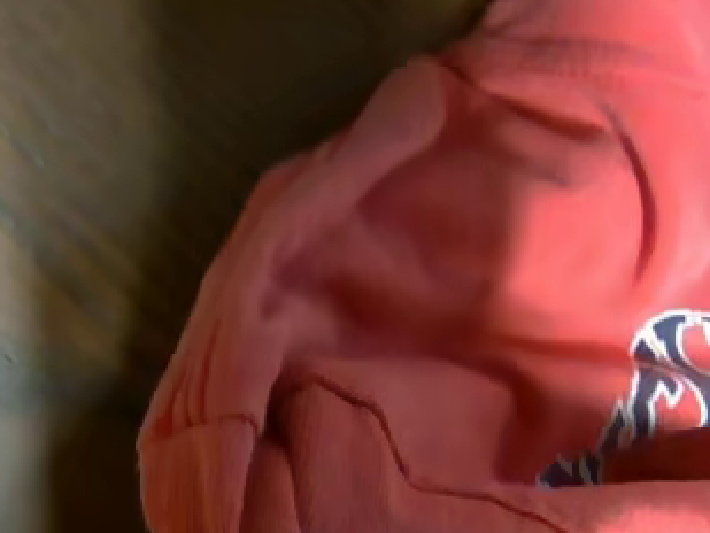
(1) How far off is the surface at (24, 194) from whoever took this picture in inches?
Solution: 6.4 inches
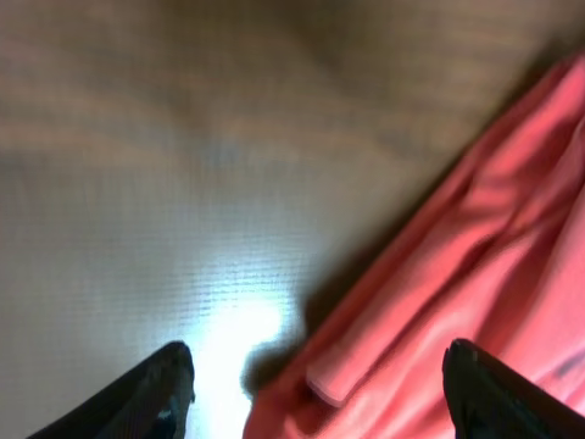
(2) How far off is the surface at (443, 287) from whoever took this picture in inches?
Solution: 7.5 inches
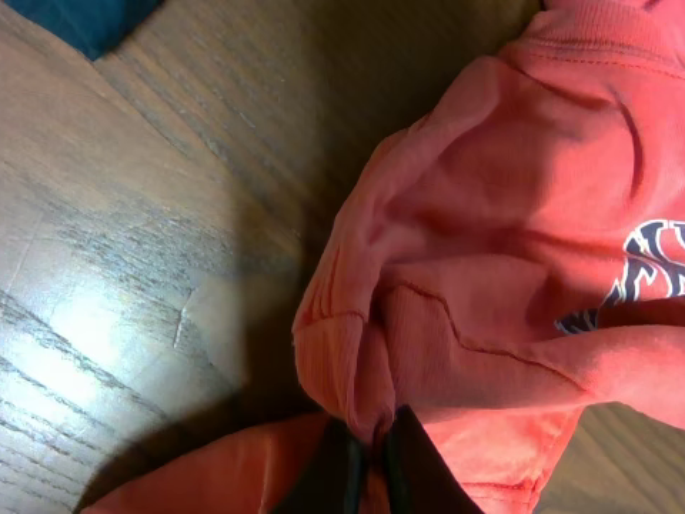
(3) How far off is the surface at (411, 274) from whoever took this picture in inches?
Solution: 6.4 inches
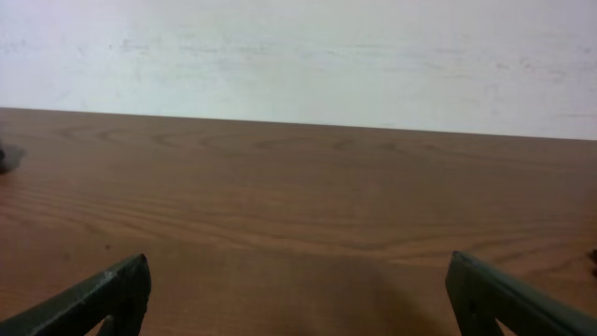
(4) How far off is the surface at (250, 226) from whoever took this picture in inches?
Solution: 14.1 inches
